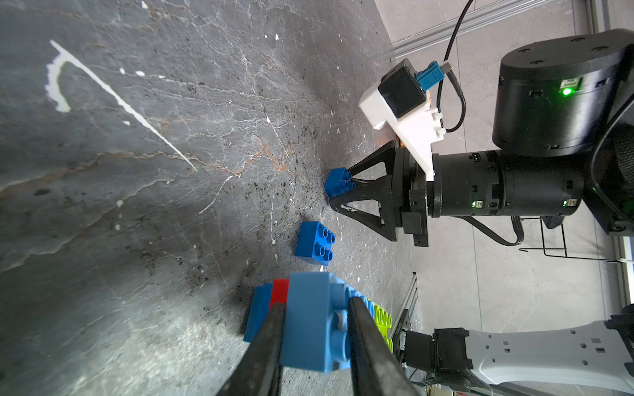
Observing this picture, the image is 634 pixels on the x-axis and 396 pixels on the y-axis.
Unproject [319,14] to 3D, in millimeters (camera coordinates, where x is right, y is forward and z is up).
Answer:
(4, 278, 206)

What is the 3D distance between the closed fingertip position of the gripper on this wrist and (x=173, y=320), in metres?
0.077

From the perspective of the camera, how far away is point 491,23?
25.15 inches

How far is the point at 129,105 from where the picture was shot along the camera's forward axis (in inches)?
4.10

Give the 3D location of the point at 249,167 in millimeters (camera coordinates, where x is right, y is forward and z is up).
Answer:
(-49, 165, 15)

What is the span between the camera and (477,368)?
0.370 metres

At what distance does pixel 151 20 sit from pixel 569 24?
903 mm

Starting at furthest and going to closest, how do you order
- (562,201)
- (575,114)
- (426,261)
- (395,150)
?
(426,261), (395,150), (562,201), (575,114)

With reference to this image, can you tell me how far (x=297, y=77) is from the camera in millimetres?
226

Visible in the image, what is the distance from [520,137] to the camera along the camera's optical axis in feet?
0.531

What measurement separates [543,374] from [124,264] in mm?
516

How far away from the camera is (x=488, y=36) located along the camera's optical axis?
2.116 feet

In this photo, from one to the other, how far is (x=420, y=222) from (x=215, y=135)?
0.176 m

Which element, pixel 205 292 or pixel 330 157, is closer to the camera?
pixel 205 292

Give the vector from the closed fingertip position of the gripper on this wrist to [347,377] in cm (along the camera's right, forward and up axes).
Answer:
(3.9, 17.8, -16.7)

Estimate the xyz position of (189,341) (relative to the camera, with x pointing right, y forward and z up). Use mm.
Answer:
(-68, 120, -77)

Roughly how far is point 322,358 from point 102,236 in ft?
0.329

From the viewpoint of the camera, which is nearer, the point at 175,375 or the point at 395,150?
the point at 175,375

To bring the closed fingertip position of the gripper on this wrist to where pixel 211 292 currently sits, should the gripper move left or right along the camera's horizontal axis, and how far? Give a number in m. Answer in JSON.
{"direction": "left", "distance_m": 0.063}

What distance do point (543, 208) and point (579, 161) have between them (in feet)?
0.127

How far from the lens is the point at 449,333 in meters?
0.432

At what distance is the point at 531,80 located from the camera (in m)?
0.141

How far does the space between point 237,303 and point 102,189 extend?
97mm

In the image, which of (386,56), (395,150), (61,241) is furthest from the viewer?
(386,56)

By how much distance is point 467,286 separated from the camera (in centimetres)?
68.8

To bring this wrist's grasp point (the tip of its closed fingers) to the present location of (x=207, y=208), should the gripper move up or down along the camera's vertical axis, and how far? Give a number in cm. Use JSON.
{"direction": "up", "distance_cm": 4.0}

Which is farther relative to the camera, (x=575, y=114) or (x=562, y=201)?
(x=562, y=201)
